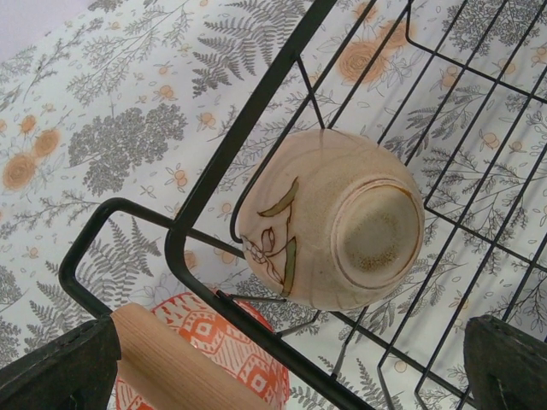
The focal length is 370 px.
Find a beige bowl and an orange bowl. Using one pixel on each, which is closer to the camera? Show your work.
Beige bowl: at (332, 227), depth ≈ 19.1 cm
Orange bowl: at (213, 337), depth ≈ 28.4 cm
Depths: 19.1 < 28.4
Closer: beige bowl
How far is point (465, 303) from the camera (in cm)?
26.6
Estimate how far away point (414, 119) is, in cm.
31.1
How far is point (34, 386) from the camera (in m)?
0.066
